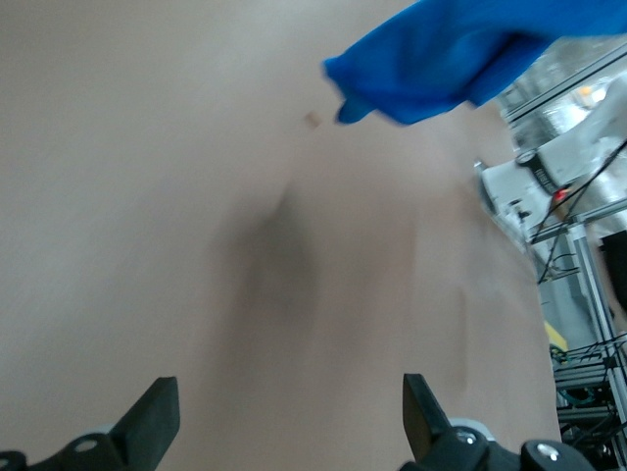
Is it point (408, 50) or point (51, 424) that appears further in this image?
point (408, 50)

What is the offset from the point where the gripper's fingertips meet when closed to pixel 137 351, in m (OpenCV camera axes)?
(-0.132, 0.027, 0.137)

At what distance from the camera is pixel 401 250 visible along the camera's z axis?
61.0 cm

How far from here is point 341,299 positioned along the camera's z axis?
0.475m

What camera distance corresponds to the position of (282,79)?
580 millimetres

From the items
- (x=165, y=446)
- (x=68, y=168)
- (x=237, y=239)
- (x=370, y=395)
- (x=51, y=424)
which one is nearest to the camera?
(x=165, y=446)

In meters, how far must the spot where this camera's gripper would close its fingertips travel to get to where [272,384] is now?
0.220

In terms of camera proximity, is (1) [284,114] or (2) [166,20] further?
(1) [284,114]

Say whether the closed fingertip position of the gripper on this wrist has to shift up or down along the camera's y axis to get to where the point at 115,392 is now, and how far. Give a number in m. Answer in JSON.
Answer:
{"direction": "down", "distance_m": 0.051}

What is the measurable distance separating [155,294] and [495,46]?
34.5 cm

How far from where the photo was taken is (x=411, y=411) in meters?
0.133

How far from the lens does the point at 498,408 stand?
2.017 feet

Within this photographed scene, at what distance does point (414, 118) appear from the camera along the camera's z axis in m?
0.343

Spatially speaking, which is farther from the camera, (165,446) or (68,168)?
(68,168)

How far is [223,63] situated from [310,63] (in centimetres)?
19.9

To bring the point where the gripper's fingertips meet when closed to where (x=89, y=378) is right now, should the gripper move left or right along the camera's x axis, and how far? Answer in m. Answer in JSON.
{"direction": "left", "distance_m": 0.154}

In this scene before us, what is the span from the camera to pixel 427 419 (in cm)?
11.5

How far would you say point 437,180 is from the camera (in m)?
0.814

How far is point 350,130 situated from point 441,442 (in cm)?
60.2

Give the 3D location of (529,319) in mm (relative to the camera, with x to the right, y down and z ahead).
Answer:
(480, 179, 849)

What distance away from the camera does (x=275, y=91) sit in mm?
557

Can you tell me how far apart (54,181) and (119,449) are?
279 millimetres

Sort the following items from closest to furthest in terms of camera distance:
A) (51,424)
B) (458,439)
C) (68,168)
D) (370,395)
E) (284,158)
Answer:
(458,439) → (51,424) → (68,168) → (370,395) → (284,158)

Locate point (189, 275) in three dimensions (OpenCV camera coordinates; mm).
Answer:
(-119, 33, 356)

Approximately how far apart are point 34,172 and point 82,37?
167mm

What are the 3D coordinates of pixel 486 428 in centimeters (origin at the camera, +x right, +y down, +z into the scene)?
(25.8, 28.6, 57.2)

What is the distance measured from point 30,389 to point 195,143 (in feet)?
0.896
